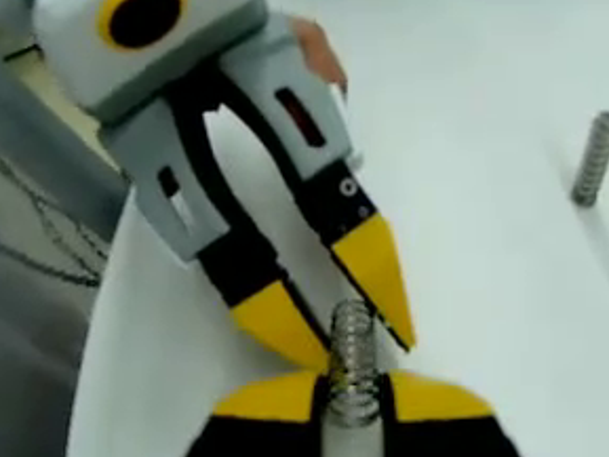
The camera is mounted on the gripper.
> Based on this photo, what's the distance between point 504,319 and point 555,352 in millimetres? Tell me briefly.
Best guess: 29 mm.
> Depth order question: does point 57,378 come after point 504,319 going away from the camera? True or false?
True
> Work out how far point 119,129 is from point 138,388. In millimetres, please. Tell me briefly.
Somewhere around 125 mm.
